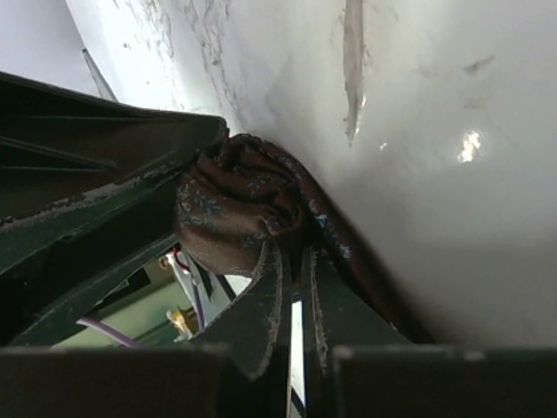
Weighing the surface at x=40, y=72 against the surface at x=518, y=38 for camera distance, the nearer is the surface at x=518, y=38.
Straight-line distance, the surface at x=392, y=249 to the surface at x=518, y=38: 66 millimeters.
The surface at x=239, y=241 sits 147 millimeters from the camera.
